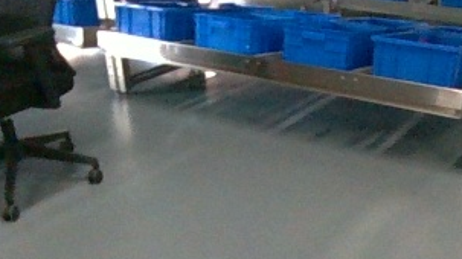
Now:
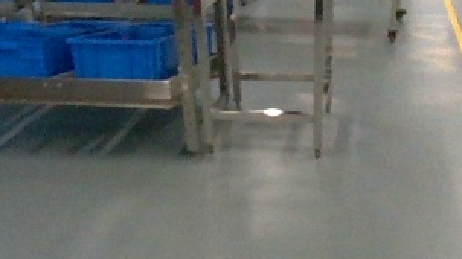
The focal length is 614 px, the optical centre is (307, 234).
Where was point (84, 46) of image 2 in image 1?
[387, 45]
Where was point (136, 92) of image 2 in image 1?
[427, 97]
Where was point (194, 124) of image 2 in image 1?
out of view
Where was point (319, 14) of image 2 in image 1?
out of view
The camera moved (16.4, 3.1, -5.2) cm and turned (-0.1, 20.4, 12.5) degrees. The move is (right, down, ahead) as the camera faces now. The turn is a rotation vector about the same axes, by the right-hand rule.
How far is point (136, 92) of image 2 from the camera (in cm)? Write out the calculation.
Same point in image 1: (427, 97)
Lens distortion: small
With the camera's turn undone = (427, 97) rotated by (0.1, -20.4, -12.5) degrees = (175, 97)
Parallax in x = 175 - 136 = 39 px
Pixels from centre = 175 - 307 = -132 px
Depth = (focal length * move right - pixels from centre * move ahead) / parallax = (614 * 16.4 - (-132) * (-5.2)) / 39 = (10069.6 - 686.4) / 39 = 9383.2 / 39 = 240.6 cm
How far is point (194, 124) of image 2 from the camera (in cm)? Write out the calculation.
Same point in image 1: out of view, so can't triangulate
Estimated depth ~ 256.2 cm
